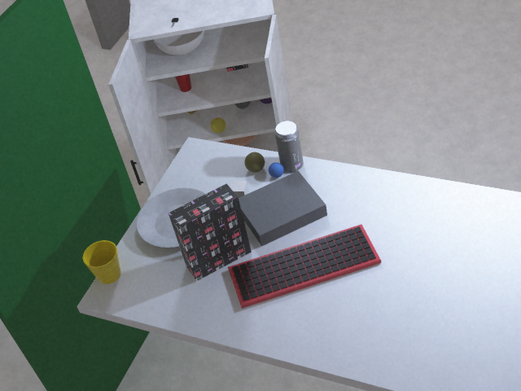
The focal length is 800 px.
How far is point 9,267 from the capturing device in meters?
2.184

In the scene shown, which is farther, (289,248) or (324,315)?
(289,248)

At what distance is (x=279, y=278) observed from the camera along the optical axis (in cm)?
193.9

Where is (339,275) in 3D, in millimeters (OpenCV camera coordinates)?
(191, 195, 1933)

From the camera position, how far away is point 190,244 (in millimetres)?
1905

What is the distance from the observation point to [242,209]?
208.6 cm

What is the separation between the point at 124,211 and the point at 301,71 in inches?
63.90

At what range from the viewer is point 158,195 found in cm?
220.1

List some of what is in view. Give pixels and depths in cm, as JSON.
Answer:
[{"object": "cube", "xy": [239, 188], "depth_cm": 214.6}, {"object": "jar", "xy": [289, 146], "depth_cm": 214.3}]

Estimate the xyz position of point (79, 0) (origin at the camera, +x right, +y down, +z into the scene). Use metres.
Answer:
(-1.099, -1.183, 4.830)

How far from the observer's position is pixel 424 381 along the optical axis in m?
1.706

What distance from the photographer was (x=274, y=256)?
1992 mm

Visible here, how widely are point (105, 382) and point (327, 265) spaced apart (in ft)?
3.894

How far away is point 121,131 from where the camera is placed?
3882 millimetres

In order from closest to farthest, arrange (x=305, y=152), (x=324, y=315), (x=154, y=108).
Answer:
(x=324, y=315), (x=154, y=108), (x=305, y=152)

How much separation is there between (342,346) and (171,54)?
5.110ft

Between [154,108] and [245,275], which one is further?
[154,108]

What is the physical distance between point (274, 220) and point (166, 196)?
1.120 ft
